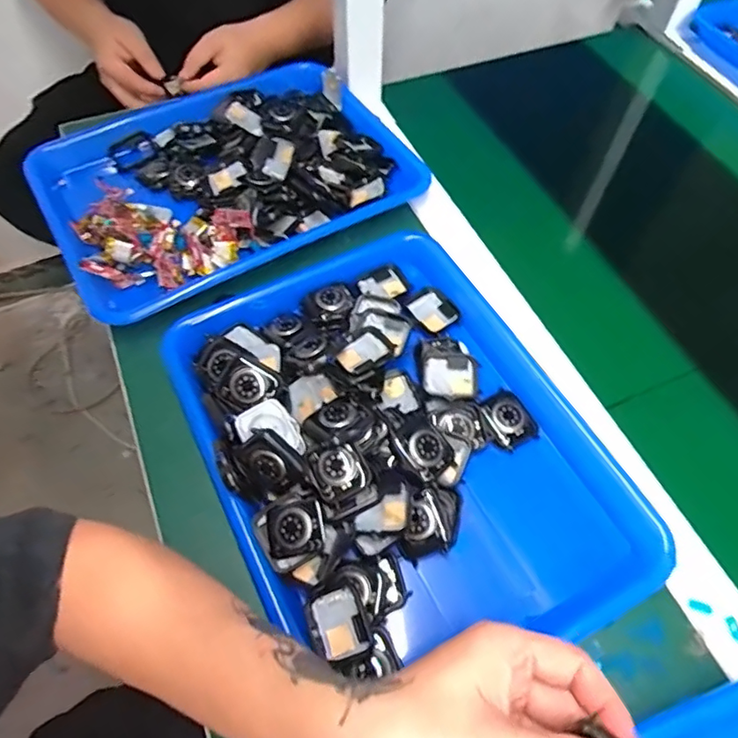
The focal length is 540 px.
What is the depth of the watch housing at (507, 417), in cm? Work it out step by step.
Edge pixels: (491, 396), (520, 444)
True size ≈ 4.3 cm
Apparent size = sqrt((520 - 491)^2 + (444 - 396)^2) = 56 px
Distance = focal length * true size / apparent size = 540 * 4.3 / 56 = 41.5 cm
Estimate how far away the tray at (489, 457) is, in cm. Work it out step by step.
Edge pixels: (408, 231), (576, 641)
True size ≈ 32.0 cm
Apparent size = sqrt((576 - 408)^2 + (641 - 231)^2) = 443 px
Distance = focal length * true size / apparent size = 540 * 32.0 / 443 = 39.0 cm
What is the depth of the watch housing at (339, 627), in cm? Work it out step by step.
Edge pixels: (328, 590), (354, 659)
True size ≈ 4.5 cm
Apparent size = sqrt((354 - 328)^2 + (659 - 590)^2) = 74 px
Distance = focal length * true size / apparent size = 540 * 4.5 / 74 = 32.8 cm
